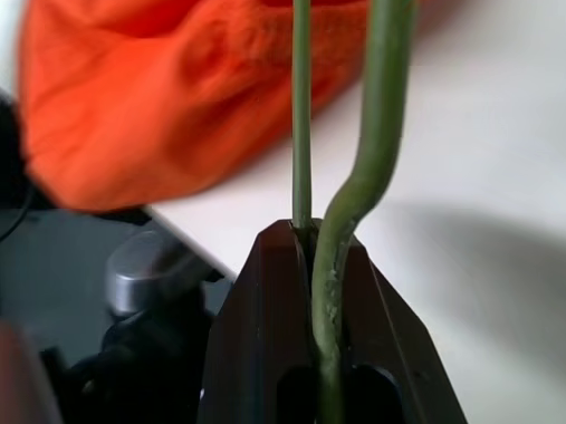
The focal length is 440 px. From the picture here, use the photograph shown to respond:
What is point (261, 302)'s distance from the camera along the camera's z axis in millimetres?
66

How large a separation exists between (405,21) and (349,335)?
41 mm

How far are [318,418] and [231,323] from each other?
0.02 metres

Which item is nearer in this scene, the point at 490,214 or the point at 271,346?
the point at 271,346

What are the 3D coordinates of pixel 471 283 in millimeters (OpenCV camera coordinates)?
(57, 22, 137)

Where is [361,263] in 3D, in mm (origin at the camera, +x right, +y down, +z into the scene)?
(13, 9, 74)

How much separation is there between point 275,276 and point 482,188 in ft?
0.30

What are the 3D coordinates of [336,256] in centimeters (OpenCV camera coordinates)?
(0.8, 0.6, 6.5)

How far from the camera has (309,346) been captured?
0.06 metres

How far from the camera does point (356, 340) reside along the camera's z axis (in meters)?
0.06

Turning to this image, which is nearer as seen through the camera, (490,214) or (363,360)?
(363,360)

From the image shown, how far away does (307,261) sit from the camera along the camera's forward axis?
7.8 cm

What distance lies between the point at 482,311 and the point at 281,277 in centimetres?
9.2

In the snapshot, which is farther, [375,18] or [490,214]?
[490,214]

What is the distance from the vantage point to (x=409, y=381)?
2.31 inches

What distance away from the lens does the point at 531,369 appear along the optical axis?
132mm

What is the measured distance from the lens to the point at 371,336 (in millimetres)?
62

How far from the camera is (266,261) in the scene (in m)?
0.07

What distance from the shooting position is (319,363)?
62 mm

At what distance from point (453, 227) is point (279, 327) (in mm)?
94
